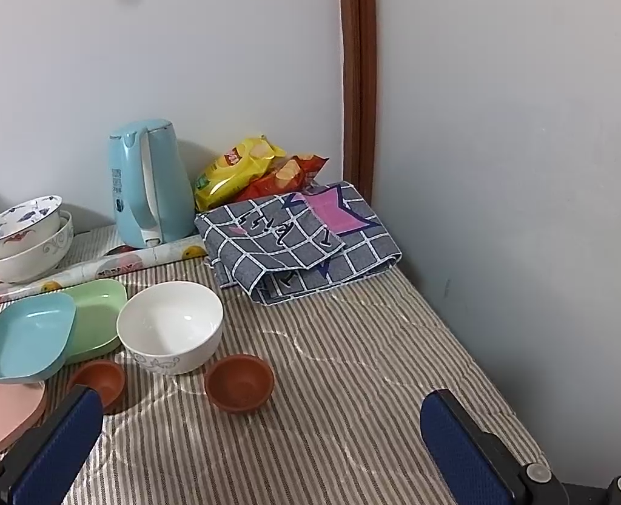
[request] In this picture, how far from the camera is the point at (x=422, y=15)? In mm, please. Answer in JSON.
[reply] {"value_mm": 510}
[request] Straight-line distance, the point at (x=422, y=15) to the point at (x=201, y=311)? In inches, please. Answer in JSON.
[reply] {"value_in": 23}
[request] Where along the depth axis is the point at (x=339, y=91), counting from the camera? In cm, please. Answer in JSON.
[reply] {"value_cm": 75}
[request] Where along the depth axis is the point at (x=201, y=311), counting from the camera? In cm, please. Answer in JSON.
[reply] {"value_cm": 43}
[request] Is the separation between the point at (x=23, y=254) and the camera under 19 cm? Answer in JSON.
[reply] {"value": false}
